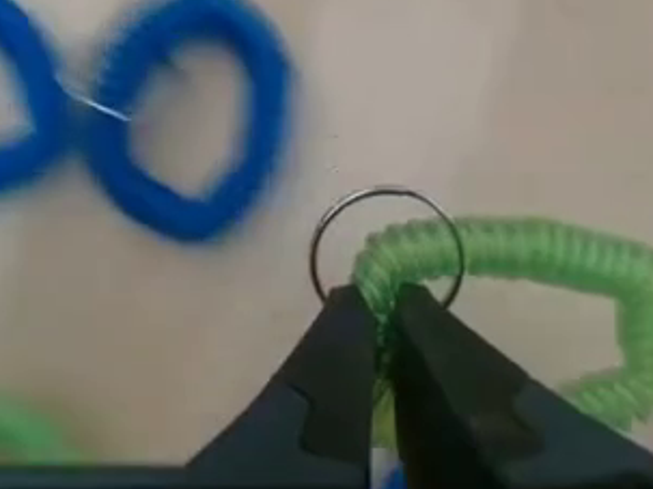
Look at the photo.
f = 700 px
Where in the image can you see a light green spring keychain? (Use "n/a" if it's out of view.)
(x=561, y=313)
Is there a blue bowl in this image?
nope
